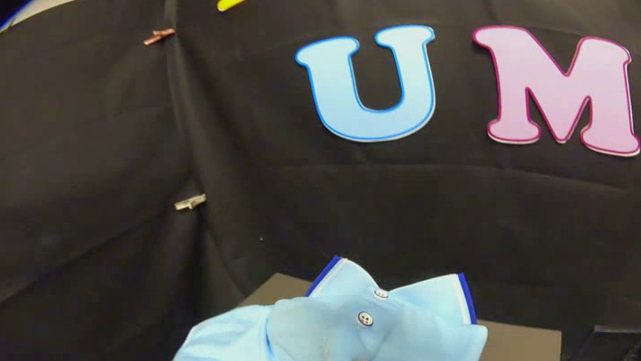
what is distance of the desk at <526, 352> to the camera
Options: 2.5 cm | 4.8 cm | 17.8 cm | 9.3 cm
17.8 cm
what is distance of the surface at <143, 345> to the camera
Options: 138.4 cm | 266.9 cm | 37.2 cm | 71.8 cm
71.8 cm
what is distance of the surface at <423, 130> to the camera
Options: 29.5 cm | 64.5 cm | 141.0 cm | 13.5 cm
64.5 cm
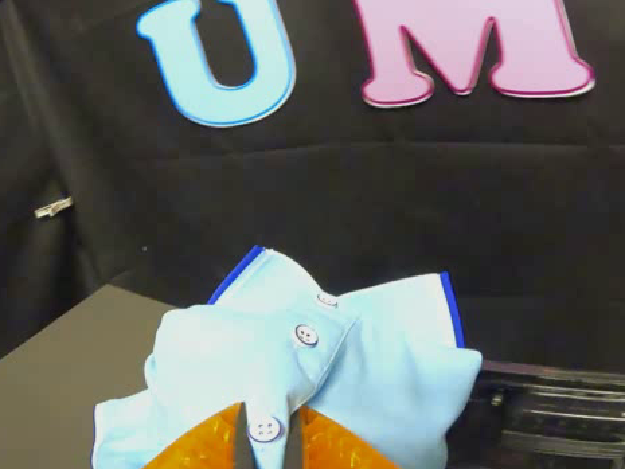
what is distance of the dark board at <36, 403> to the camera
Options: 8.4 cm | 4.0 cm | 36.9 cm | 17.6 cm
36.9 cm
what is distance of the light blue shirt at <292, 370> to the camera
Options: 7.8 cm | 14.4 cm
14.4 cm
what is distance of the surface at <69, 286> to the camera
Options: 62.4 cm | 112.0 cm
112.0 cm
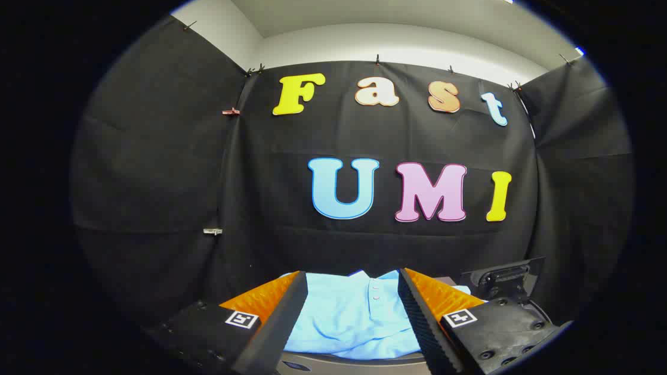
what is distance of the surface at <297, 135> to the camera
Options: 55.2 cm | 93.7 cm | 159.2 cm
93.7 cm
what is distance of the surface at <391, 250> to the camera
Options: 45.9 cm | 84.6 cm
84.6 cm
what is distance of the light blue shirt at <350, 319> to the camera
Options: 11.6 cm | 16.4 cm | 8.3 cm | 23.0 cm
23.0 cm
